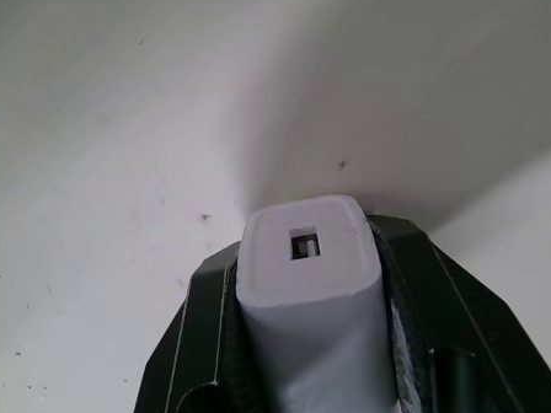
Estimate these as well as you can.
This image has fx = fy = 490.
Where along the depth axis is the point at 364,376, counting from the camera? roughly 7.6 centimetres
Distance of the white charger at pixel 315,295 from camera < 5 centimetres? no
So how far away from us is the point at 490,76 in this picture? roughly 8.0 centimetres
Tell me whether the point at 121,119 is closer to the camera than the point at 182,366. no
